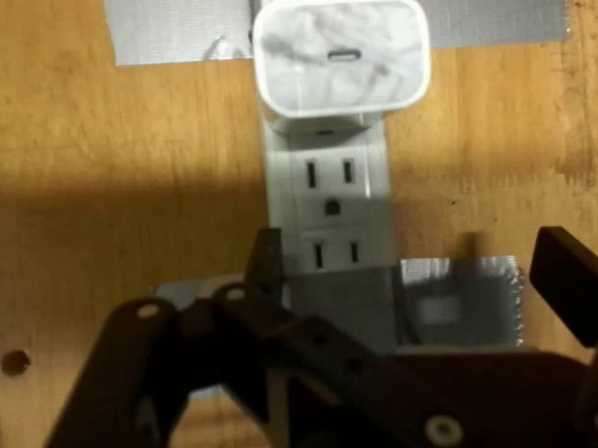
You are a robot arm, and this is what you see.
Operator: How far is pixel (143, 136) located from pixel (107, 225) (mm)? Roughly is fine.
Robot: 37
Operator: Checking: how far is pixel (452, 46) from my camera right now (mm)? Roughly is fine.
Robot: 189
Operator: Depth reading at pixel (43, 171) (mm)? Roughly is fine.
Robot: 180
